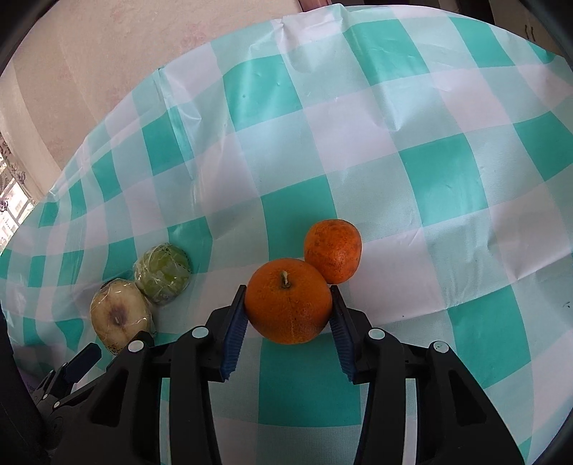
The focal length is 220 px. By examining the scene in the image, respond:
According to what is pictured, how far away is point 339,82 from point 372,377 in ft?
0.606

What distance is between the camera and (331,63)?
0.131 meters

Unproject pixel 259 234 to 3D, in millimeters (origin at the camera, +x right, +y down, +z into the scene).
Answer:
(-23, -2, 177)

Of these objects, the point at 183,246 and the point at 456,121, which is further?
the point at 183,246

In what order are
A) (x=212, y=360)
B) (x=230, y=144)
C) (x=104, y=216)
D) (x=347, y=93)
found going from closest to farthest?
(x=212, y=360)
(x=347, y=93)
(x=230, y=144)
(x=104, y=216)

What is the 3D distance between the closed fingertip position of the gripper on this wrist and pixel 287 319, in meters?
0.037

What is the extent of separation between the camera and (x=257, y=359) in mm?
119

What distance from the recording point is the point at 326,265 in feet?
0.380

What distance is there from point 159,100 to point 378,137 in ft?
0.667

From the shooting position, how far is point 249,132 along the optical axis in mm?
161

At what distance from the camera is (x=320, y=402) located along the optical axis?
0.303ft

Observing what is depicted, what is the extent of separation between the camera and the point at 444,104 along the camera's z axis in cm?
11.2

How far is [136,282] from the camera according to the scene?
0.158 metres

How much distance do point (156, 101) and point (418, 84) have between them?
23.5 cm

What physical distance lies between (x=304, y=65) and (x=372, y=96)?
60mm

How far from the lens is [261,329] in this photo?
0.101m

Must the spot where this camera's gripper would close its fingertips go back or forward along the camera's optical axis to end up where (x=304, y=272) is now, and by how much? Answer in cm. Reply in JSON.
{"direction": "back", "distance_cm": 2.7}

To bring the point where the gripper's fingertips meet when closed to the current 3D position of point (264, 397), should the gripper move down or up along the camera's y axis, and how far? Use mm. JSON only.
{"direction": "down", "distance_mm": 55}

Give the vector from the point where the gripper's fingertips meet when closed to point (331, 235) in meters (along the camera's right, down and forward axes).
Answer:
(0.022, -0.038, -0.011)

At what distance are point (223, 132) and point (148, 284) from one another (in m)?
0.143

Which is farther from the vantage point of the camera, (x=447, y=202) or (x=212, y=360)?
(x=447, y=202)

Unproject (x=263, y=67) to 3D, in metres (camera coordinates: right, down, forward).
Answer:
(-0.020, -0.139, 0.139)

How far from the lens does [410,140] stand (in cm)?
13.0

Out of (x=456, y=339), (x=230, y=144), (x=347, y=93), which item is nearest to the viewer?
(x=456, y=339)

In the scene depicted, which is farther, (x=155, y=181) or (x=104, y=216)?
(x=104, y=216)

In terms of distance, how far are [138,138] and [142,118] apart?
2.3 cm

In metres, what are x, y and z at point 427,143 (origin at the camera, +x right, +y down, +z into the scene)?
(0.098, -0.066, 0.124)
